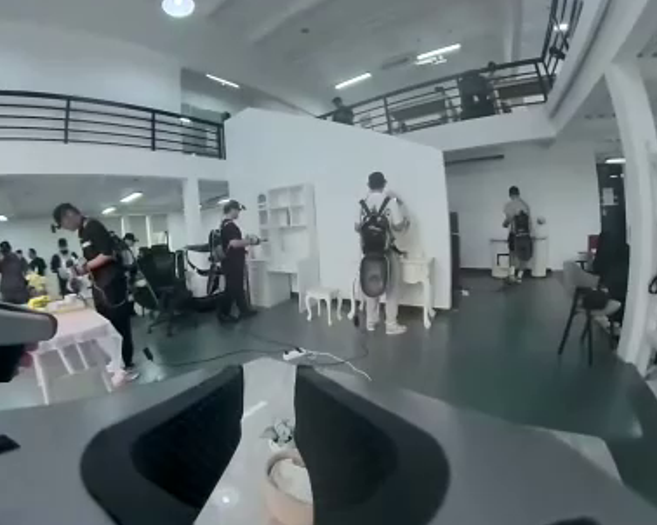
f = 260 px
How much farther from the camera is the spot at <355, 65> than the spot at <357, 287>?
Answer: roughly 2.84 meters
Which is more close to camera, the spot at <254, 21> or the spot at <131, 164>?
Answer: the spot at <131, 164>
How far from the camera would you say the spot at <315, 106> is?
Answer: roughly 7.21 meters
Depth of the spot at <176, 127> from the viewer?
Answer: roughly 3.92 meters
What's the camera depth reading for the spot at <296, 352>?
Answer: roughly 2.54 meters
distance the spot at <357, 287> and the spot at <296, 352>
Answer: roughly 1.29 meters
